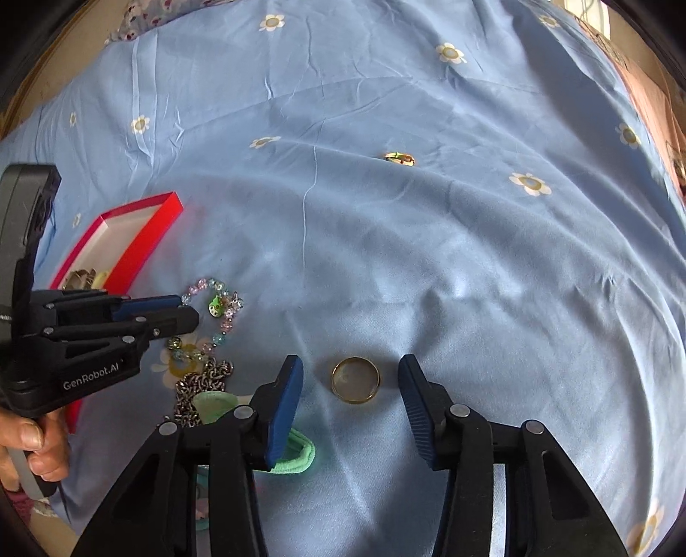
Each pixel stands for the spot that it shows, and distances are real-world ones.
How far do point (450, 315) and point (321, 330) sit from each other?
0.225ft

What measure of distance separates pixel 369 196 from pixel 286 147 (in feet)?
0.524

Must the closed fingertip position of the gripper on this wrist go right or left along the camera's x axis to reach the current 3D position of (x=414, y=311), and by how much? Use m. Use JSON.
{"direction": "right", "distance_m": 0.034}

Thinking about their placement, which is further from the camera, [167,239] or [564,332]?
[167,239]

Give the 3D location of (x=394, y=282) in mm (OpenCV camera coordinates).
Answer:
(26, -6, 148)

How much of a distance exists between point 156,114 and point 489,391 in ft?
2.116

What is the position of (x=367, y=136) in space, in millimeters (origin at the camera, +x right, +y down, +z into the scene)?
(22, -189, 275)

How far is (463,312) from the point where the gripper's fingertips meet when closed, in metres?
0.066

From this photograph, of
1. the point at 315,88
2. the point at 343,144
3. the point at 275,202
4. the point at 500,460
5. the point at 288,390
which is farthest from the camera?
the point at 315,88

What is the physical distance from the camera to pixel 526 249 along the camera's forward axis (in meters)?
0.140

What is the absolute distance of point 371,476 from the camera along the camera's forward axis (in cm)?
8.8

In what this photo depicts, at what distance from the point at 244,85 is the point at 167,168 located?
203 mm

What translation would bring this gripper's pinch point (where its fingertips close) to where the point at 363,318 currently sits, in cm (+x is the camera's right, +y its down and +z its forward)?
(0.7, -2.3, 0.9)

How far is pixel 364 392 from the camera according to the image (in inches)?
4.45

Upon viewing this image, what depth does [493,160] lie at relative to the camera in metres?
0.231

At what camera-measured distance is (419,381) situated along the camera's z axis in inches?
3.59

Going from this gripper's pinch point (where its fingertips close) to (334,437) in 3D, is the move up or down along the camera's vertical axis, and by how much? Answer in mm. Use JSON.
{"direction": "down", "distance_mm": 26}

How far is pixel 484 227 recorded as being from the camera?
0.156 metres

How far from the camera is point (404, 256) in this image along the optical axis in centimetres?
15.7

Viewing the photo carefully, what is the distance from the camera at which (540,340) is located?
0.366 ft

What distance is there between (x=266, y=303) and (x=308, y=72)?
40.5cm

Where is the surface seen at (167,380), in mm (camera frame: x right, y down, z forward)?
(-115, 55, 132)

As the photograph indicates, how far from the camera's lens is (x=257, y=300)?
15.9cm

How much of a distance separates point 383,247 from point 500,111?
13.19 inches

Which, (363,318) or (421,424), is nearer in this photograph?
(421,424)

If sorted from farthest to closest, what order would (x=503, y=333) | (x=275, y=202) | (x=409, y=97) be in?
(x=409, y=97), (x=275, y=202), (x=503, y=333)

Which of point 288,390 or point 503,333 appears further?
point 503,333
